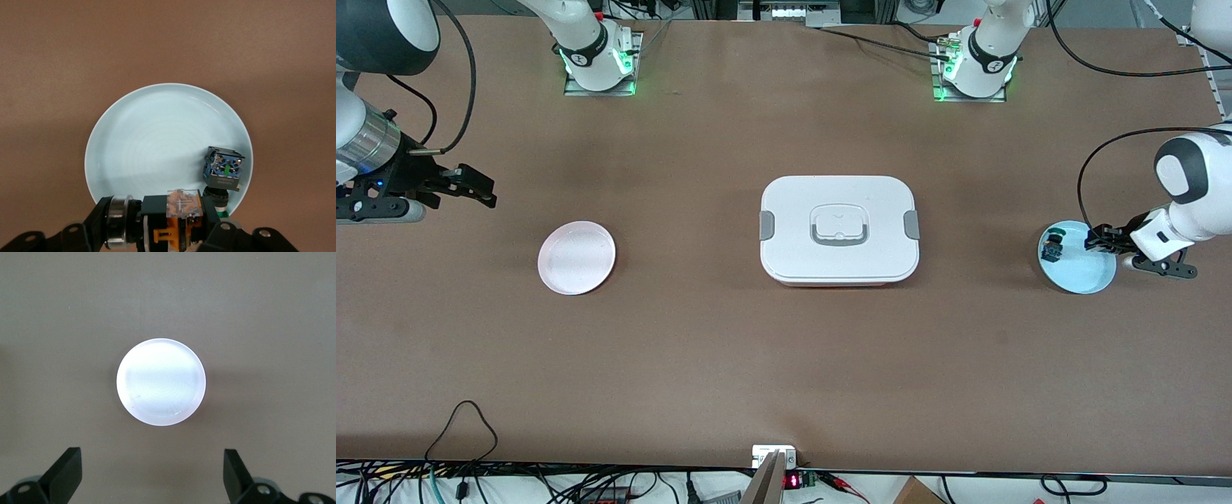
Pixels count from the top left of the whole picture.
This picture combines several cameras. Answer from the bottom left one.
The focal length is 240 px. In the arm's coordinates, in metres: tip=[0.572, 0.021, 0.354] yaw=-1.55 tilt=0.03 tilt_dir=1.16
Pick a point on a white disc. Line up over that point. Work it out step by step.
White disc: at (161, 381)
Where the gripper would land: (168, 377)
Offset right in the picture: about -0.014 m
Offset up in the picture: about -0.008 m
Picture right, in the arm's axes = (cos(yaw), sin(yaw)) = (cos(-1.55), sin(-1.55)) = (0.021, -1.000)
Picture up, in the arm's axes = (-sin(yaw), cos(yaw)) = (1.000, 0.021)
Move = offset right * picture right + offset up * picture up = -0.014 * (0.021, -1.000) + (-0.008) * (1.000, 0.021) = (-0.008, 0.014) m
New position = tip + move = (0.572, 0.021) + (-0.008, 0.014) = (0.564, 0.035) m
Length of the move = sqrt((-0.008)^2 + 0.014^2) = 0.016 m
Already lined up (within 0.02 m)? 0.016 < 0.02, so yes
